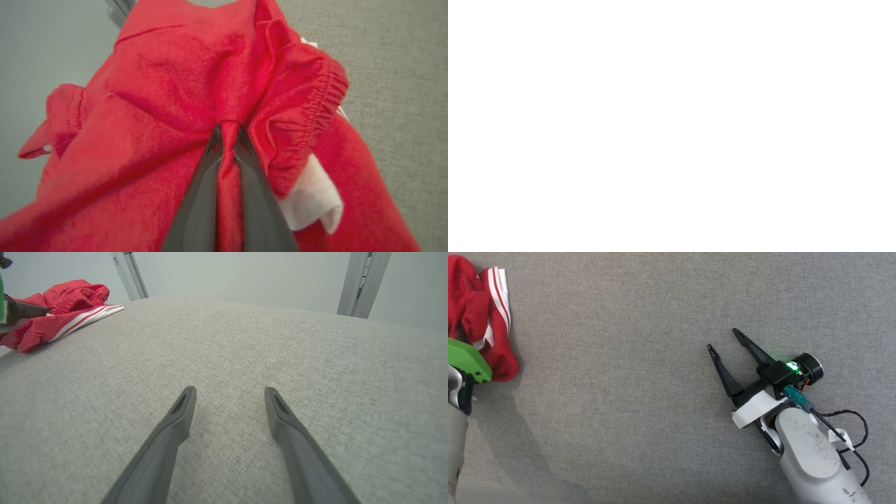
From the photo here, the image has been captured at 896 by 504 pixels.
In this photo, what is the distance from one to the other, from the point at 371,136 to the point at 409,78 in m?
0.060

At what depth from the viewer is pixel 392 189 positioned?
9.8cm

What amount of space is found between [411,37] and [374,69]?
0.173 feet

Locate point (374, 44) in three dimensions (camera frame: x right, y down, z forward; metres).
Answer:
(0.131, -0.067, 0.144)

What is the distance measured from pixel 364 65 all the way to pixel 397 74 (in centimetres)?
2.4

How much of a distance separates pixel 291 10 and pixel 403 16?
0.107 meters

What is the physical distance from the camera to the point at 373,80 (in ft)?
0.425

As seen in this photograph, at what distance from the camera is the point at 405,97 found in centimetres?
11.8

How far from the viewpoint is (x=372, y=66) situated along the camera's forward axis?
135 millimetres

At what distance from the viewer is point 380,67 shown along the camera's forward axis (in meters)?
0.133

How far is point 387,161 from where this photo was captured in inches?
4.11

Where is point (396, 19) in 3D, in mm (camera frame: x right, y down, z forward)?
(164, -97, 152)

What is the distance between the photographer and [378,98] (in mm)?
122

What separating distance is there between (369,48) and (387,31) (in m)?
0.030

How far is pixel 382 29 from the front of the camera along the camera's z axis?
0.489 feet

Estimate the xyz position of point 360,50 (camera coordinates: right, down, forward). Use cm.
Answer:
(11.8, -6.2, 14.5)

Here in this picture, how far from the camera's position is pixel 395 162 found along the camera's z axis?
10.3 centimetres

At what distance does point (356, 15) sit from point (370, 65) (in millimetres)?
69
